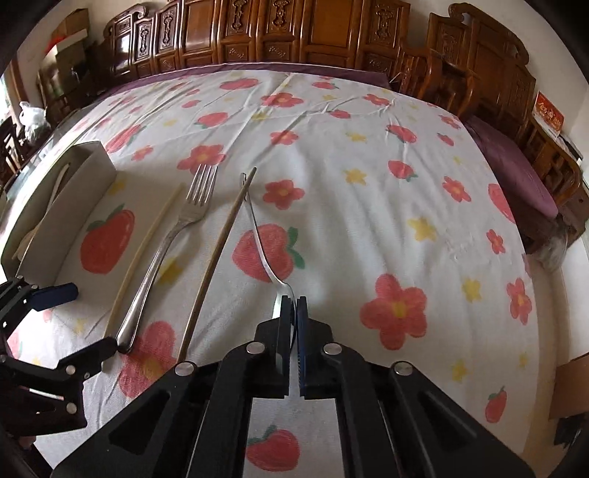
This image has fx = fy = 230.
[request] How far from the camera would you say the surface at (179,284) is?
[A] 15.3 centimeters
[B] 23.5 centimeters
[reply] A
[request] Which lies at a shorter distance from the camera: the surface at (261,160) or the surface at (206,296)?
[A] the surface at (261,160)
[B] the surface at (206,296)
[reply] B
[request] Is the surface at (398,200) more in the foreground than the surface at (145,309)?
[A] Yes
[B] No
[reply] B
